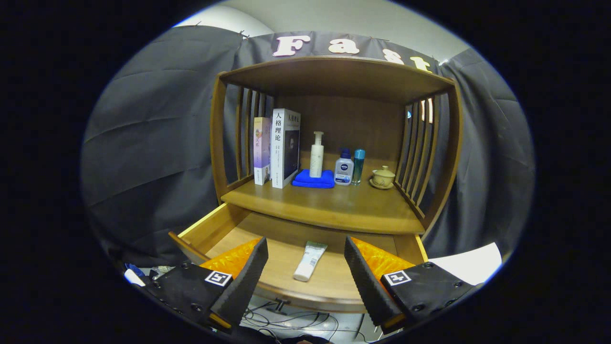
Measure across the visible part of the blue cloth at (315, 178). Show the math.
Actual size ≈ 12.5 cm
Edge pixels: (295, 178), (334, 179)
Size in pixels = sqrt((334 - 295)^2 + (179 - 178)^2) = 39 px
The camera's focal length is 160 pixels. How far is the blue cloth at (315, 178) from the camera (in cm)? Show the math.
Depth = focal length * actual size / size in pixels = 160 * 12.5 / 39 = 51.3 cm
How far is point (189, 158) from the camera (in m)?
0.747
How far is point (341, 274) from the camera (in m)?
0.289
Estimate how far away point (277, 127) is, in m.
0.414
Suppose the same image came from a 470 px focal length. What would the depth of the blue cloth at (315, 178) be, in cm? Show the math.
Depth = focal length * actual size / size in pixels = 470 * 12.5 / 39 = 150.6 cm
